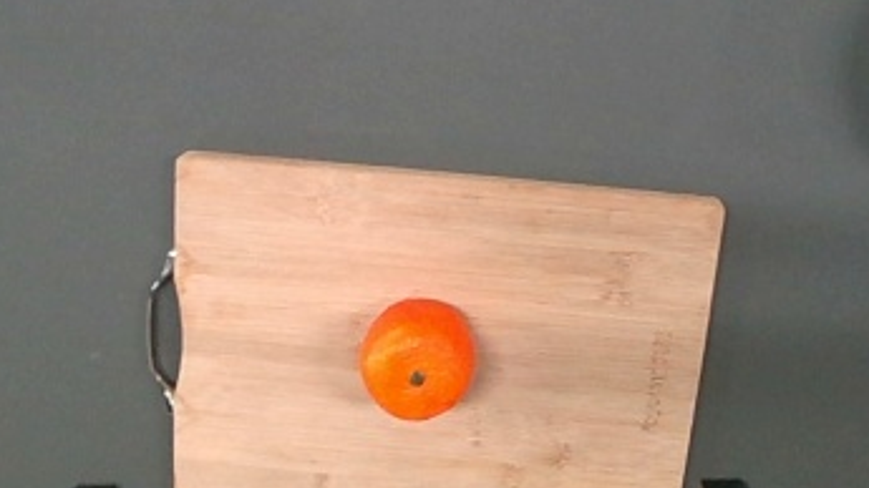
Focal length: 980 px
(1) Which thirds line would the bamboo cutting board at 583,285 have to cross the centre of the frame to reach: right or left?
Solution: Left.
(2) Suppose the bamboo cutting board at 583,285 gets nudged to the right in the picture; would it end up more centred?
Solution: No.
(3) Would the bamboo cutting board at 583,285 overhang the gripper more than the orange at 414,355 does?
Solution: Yes.
